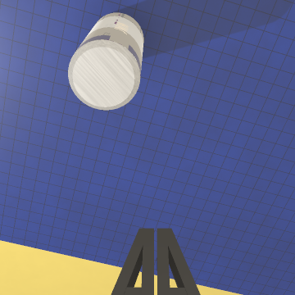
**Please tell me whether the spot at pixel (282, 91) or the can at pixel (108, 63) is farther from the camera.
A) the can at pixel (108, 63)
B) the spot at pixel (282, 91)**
B

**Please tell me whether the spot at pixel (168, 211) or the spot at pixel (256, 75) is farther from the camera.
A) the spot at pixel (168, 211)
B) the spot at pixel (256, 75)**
A

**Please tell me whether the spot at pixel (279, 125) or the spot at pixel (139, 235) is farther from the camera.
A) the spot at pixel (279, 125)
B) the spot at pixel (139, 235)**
A

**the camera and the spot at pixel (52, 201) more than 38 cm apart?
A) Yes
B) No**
A

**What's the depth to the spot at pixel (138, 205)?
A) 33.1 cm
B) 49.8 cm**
B

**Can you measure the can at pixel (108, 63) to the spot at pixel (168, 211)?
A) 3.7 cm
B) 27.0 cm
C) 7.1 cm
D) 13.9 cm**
B

